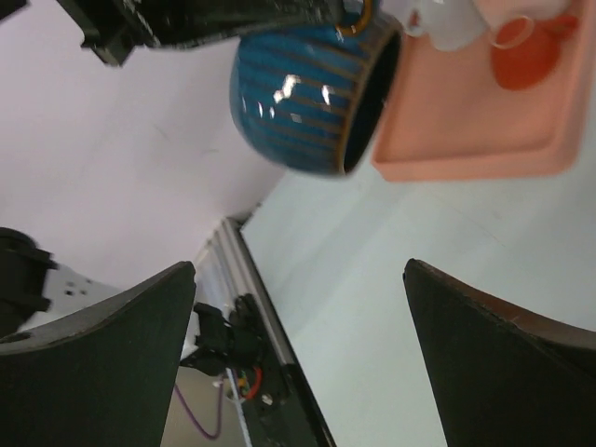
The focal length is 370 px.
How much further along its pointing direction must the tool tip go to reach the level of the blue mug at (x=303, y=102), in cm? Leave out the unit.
4.8
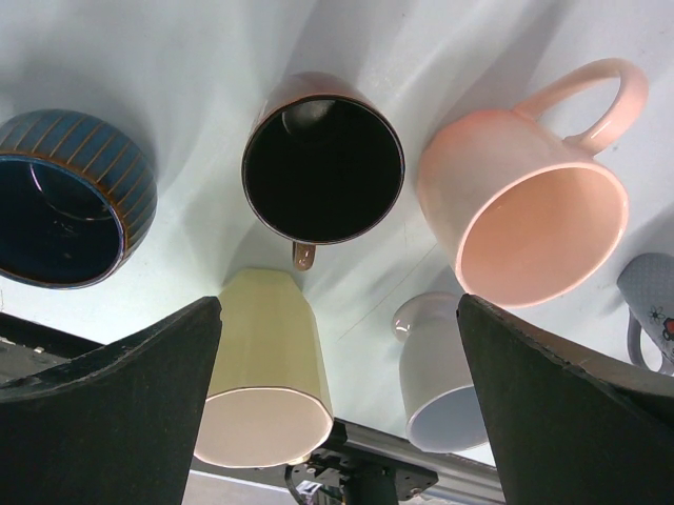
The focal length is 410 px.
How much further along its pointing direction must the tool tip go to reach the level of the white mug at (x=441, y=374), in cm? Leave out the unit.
3.0
